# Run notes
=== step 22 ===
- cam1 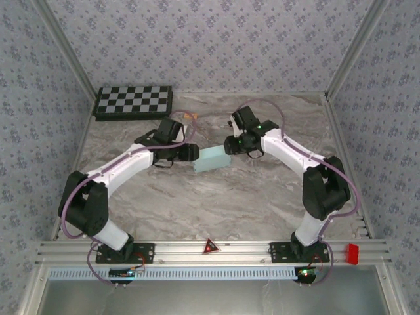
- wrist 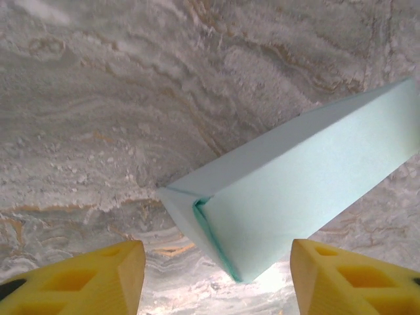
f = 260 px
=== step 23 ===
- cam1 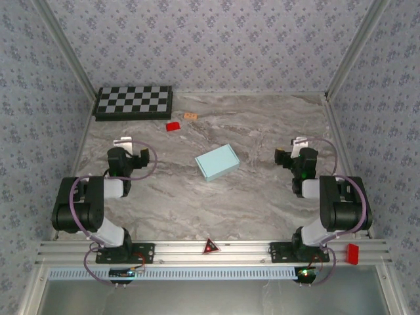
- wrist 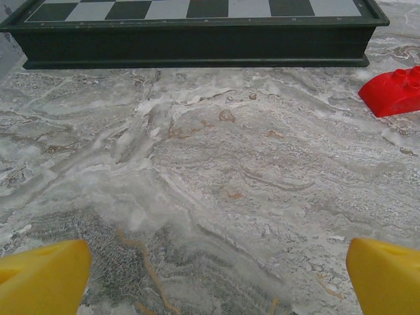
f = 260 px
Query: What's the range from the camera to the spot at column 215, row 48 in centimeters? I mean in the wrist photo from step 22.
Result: 22.1 centimetres
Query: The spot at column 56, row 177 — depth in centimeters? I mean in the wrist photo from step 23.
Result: 19.0 centimetres
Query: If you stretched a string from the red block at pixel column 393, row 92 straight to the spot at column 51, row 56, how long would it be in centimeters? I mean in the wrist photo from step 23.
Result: 32.2 centimetres
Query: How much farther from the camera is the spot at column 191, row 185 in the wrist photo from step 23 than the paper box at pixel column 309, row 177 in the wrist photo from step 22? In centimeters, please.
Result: 6.0 centimetres
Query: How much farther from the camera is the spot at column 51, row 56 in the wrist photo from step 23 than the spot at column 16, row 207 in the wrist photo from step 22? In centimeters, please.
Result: 9.8 centimetres
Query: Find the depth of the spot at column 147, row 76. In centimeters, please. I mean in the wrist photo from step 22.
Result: 20.0 centimetres
